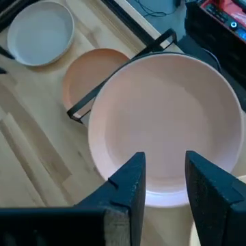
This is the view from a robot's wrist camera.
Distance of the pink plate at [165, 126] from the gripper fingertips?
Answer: 192 mm.
